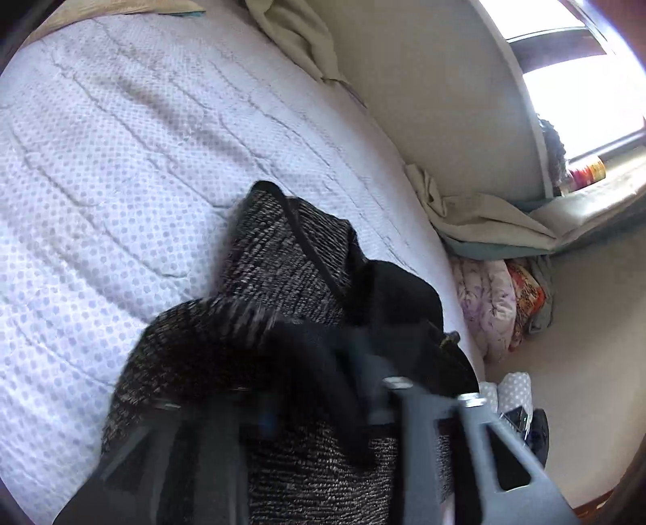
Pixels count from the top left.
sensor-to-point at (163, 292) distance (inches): 4.9
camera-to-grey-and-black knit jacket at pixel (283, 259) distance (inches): 6.7
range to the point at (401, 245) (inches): 17.0
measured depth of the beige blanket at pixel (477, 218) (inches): 28.6
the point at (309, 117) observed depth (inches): 12.3
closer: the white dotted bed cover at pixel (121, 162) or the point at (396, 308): white dotted bed cover at pixel (121, 162)
